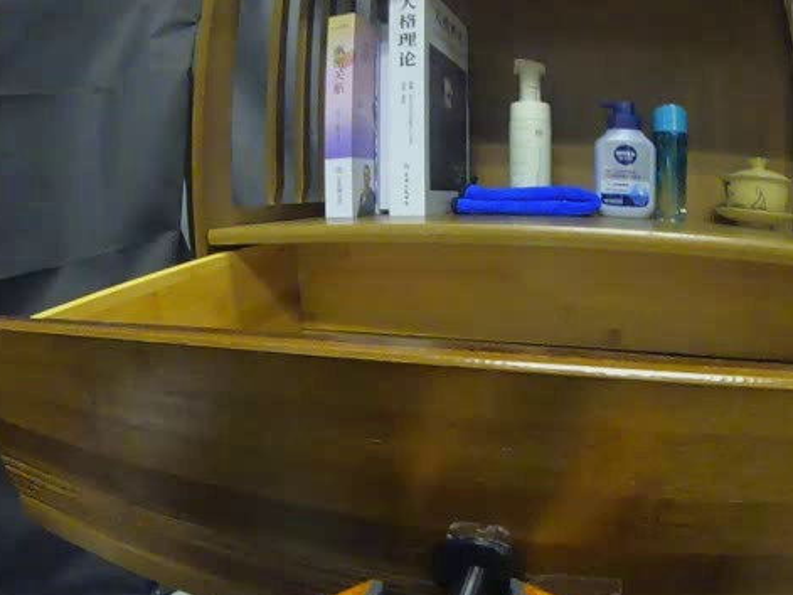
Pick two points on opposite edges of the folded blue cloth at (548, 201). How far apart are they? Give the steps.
Physical size ≈ 13.7 cm
Endpoints: (457, 200), (602, 202)
Size in pixels = sqrt((602 - 457)^2 + (202 - 200)^2) = 145 px
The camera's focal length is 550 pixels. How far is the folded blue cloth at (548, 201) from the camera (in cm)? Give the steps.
Depth = focal length * physical size / size in pixels = 550 * 13.7 / 145 = 52.0 cm
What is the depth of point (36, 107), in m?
0.61
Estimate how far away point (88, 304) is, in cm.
26.9
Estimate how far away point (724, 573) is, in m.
0.14
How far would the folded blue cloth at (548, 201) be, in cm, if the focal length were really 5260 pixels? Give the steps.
Depth = focal length * physical size / size in pixels = 5260 * 13.7 / 145 = 497.0 cm
